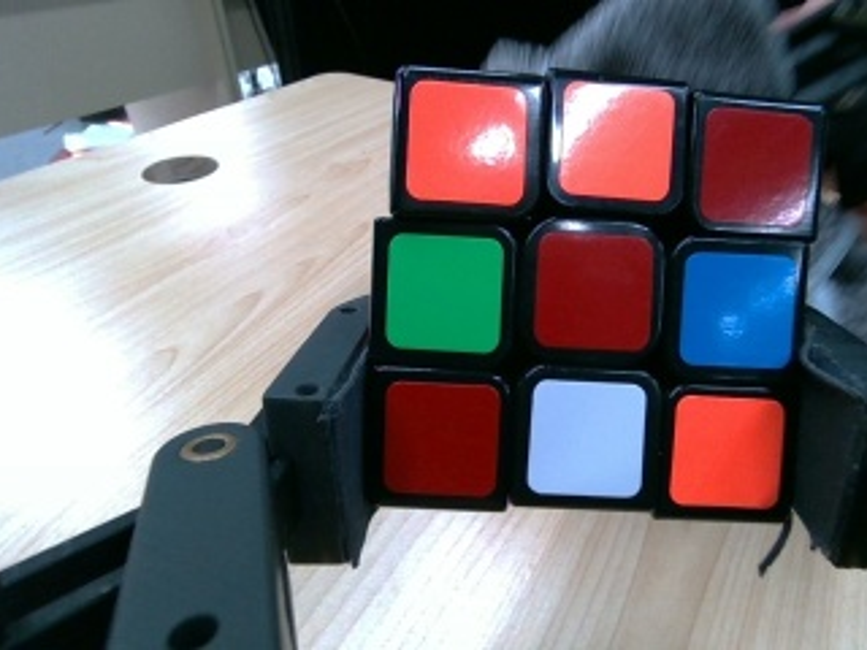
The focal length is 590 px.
Please work out how wide the scrambled puzzle cube is.
1) 0.062 meters
2) 0.123 meters
3) 0.244 meters
4) 0.031 meters
1
